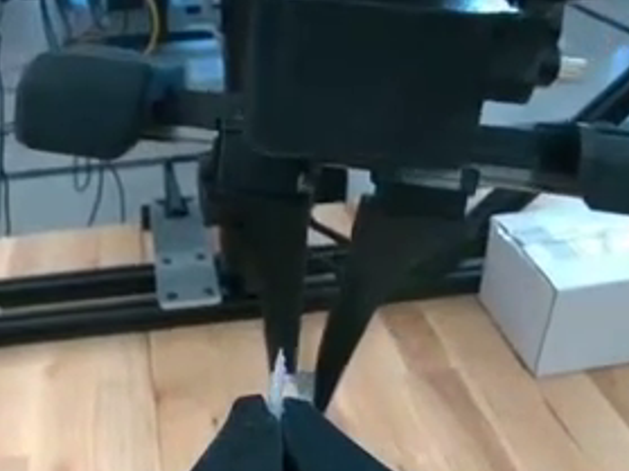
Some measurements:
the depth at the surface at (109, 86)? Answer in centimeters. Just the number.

20.0

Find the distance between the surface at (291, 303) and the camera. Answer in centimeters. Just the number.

22.1

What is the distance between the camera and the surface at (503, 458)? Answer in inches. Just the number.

18.7

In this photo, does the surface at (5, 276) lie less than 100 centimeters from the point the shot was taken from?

Yes.

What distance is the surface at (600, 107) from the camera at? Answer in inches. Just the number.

23.2

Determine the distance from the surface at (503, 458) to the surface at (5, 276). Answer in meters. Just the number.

0.438

